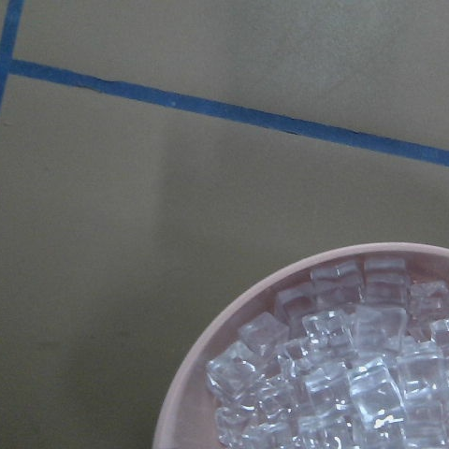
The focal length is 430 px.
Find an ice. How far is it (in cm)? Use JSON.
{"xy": [264, 332], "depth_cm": 23.8}
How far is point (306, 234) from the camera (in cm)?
28.1
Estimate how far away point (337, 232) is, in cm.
28.1
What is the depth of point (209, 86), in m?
0.280
